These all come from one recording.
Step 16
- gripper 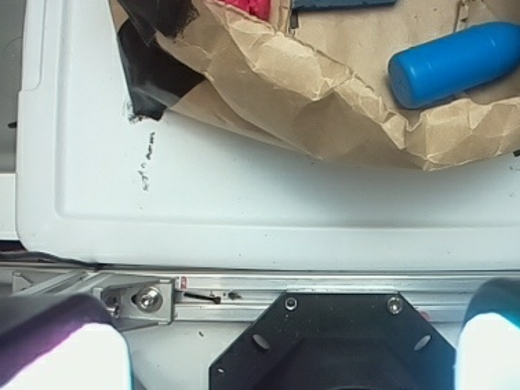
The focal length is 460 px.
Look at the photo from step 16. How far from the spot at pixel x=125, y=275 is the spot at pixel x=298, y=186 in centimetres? The distance is about 12.2 cm.
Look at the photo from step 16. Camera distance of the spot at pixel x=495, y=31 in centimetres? Somewhere near 25.4 cm.
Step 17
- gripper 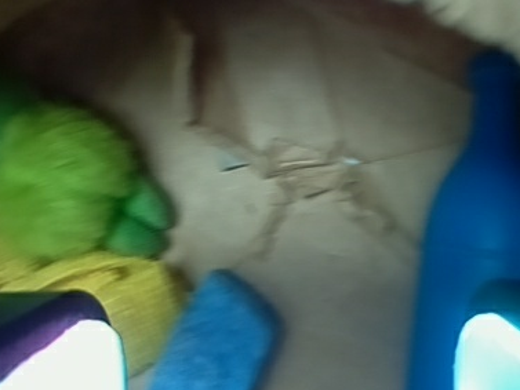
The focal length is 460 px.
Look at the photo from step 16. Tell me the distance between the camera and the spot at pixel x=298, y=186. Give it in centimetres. Looks like 27.8 cm.
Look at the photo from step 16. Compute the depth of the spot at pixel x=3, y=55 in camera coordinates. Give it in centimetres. 32.0 cm, roughly.
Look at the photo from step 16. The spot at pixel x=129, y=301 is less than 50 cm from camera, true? Yes
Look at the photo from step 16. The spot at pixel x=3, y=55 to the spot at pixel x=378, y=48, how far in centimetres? Best guess: 26.5 cm.
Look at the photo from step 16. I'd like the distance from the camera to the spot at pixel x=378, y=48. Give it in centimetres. Close to 28.7 cm.
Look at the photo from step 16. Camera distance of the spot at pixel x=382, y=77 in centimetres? I'd say 28.7 cm.
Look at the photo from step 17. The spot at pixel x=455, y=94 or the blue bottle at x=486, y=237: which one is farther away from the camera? The farther one is the spot at pixel x=455, y=94.
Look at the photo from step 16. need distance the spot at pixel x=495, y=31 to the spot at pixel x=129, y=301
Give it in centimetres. roughly 27.7 cm
